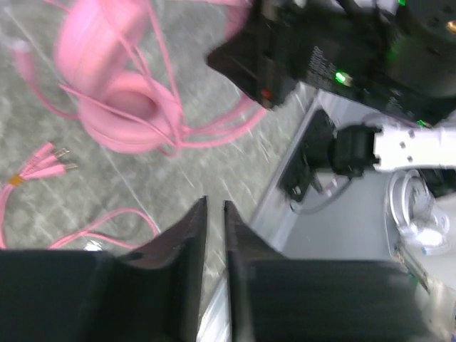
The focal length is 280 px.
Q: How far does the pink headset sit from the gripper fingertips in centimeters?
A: About 18.6cm
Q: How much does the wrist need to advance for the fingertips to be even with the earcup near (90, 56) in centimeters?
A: About 13.6cm
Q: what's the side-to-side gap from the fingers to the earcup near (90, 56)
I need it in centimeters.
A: 10.8cm left
